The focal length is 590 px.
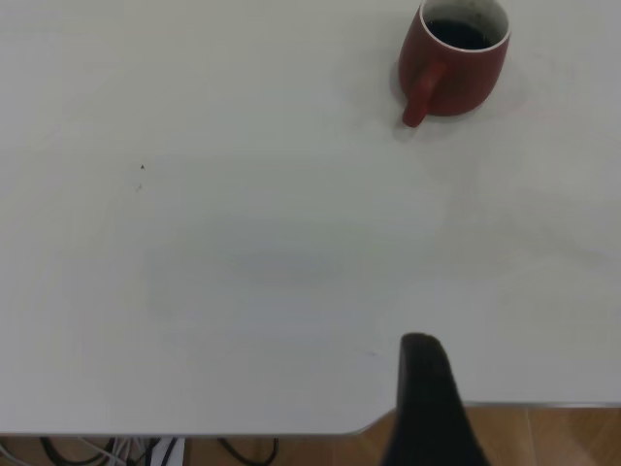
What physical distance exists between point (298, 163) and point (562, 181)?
24.5cm

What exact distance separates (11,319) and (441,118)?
0.421m

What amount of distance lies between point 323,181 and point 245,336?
0.531ft

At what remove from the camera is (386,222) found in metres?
0.530

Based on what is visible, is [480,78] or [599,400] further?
[480,78]

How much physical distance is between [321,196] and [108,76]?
0.818ft

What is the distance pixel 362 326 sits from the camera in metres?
0.488

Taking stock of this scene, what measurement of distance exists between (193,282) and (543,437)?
1170 millimetres

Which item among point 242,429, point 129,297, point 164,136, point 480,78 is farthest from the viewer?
point 164,136

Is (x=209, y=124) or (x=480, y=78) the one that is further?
(x=209, y=124)

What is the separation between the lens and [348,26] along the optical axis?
24.80 inches

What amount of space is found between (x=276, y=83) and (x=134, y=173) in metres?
0.166

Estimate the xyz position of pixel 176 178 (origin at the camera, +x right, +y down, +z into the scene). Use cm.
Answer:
(-12.9, -5.7, 54.4)

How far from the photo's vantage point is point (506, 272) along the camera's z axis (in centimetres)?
51.3

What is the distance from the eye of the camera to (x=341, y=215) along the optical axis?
53.2cm

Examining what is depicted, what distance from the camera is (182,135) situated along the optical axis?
0.565 meters

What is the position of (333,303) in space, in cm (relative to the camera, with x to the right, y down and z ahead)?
(1.3, 5.3, 49.6)

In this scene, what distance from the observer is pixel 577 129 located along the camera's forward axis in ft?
1.903

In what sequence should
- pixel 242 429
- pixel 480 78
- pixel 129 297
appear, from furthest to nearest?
1. pixel 480 78
2. pixel 129 297
3. pixel 242 429

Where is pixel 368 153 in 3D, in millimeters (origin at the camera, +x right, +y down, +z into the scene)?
(48, -82, 562)

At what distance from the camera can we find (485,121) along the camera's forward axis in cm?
58.1

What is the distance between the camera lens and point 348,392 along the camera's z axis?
46.4cm
